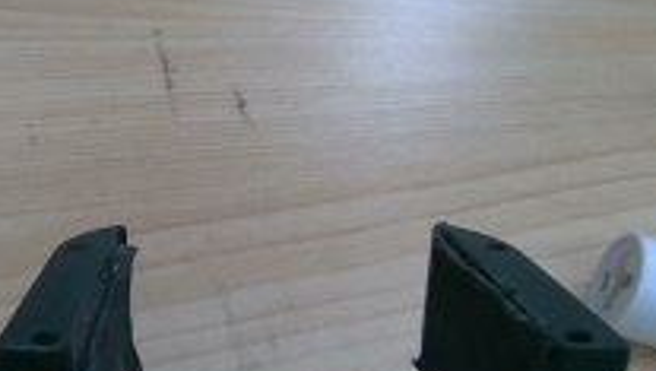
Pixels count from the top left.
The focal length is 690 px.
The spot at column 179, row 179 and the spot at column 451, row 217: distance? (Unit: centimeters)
7.7 cm.

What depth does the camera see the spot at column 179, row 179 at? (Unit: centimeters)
18.7 cm.

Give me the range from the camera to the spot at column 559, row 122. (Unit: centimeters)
23.8 cm.

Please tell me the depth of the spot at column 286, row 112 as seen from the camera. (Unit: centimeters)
21.4 cm.

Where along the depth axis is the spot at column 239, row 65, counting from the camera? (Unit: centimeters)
22.3 cm.

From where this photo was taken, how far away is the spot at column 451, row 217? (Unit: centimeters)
20.1 cm.

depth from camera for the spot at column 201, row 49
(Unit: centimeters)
22.4 cm.

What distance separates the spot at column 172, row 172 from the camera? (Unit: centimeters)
18.8 cm.

